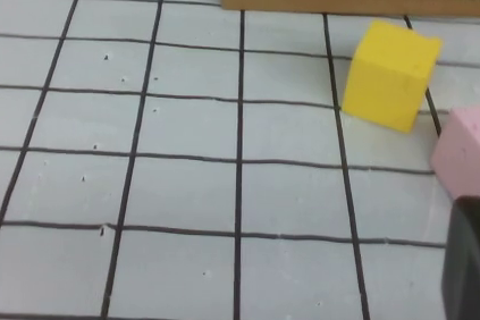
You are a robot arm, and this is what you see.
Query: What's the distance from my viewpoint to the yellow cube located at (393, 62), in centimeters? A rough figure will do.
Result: 32
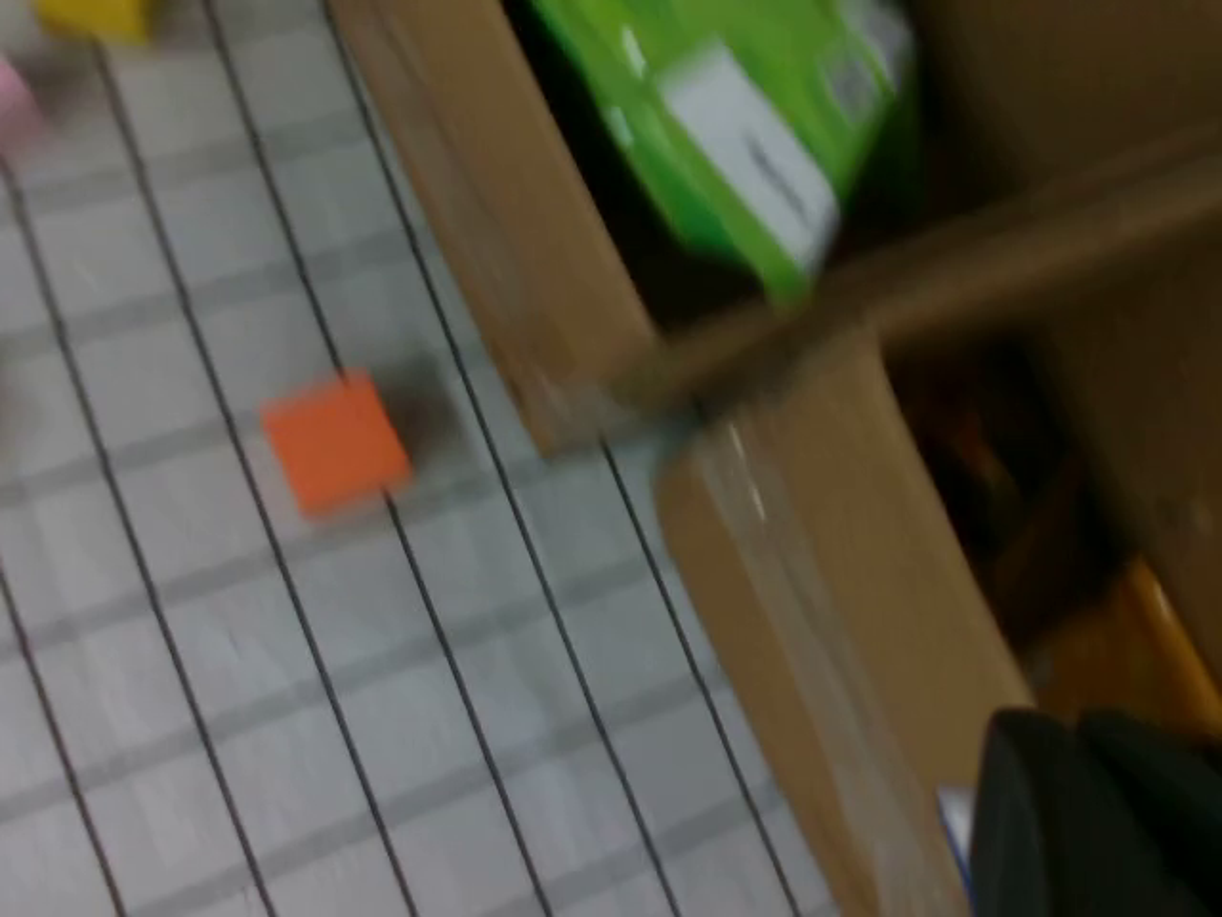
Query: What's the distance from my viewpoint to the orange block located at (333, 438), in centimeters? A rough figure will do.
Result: 37
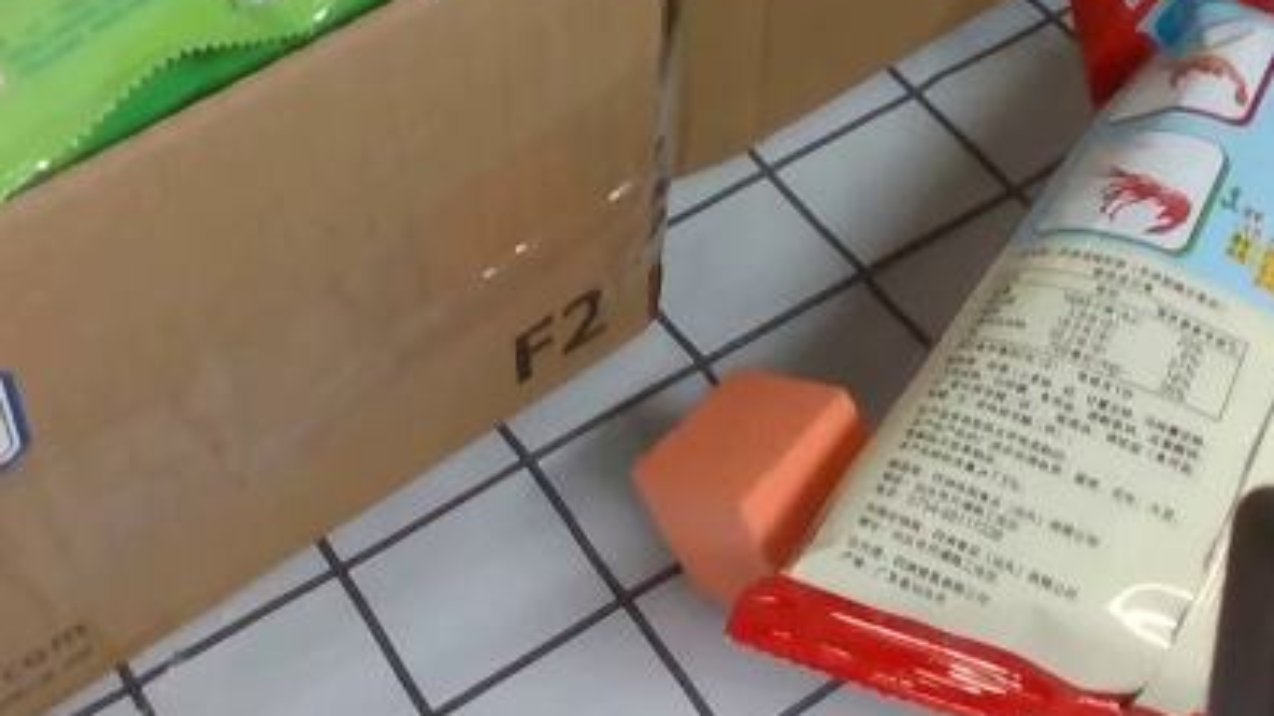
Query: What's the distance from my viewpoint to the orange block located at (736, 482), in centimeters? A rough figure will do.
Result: 40
